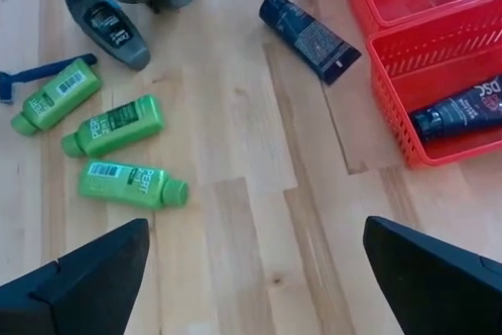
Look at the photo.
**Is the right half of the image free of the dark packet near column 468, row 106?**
no

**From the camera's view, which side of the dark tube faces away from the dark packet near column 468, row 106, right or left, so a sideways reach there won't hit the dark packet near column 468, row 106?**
left

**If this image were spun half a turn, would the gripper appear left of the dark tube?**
no

